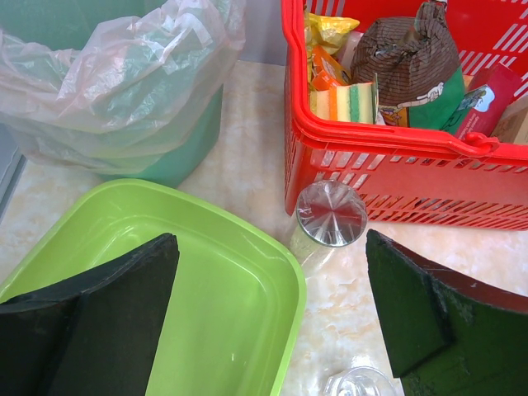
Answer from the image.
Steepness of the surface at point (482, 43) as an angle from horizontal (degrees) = 84
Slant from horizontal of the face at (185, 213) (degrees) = 81
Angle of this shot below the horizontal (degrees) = 63
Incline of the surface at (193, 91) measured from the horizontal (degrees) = 81
